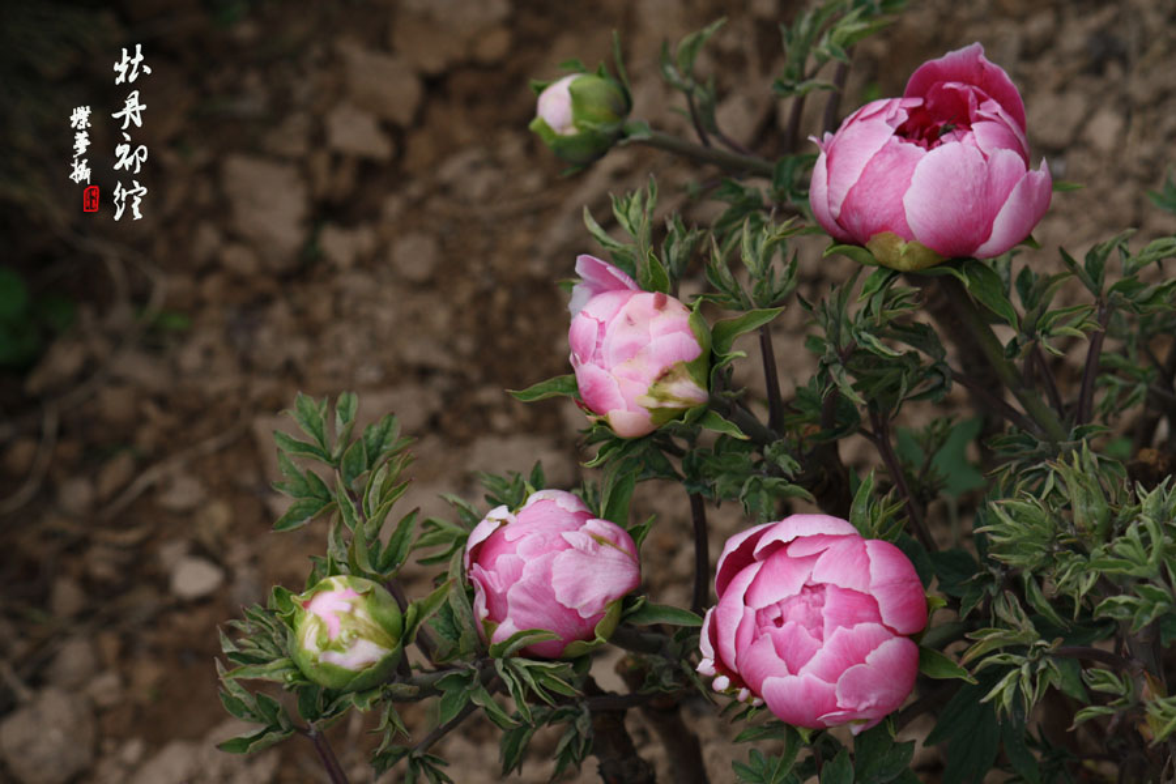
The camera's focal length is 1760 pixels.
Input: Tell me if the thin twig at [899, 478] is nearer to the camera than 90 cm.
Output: Yes.
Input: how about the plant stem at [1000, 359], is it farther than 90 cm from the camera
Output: No.
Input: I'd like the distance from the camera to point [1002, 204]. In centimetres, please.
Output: About 56.4 cm.
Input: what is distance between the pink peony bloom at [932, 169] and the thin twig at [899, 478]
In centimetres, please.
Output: About 13.8 cm.
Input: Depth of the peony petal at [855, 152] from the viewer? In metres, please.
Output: About 0.574 m.
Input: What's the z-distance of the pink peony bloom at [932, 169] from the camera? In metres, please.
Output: About 0.560 m.
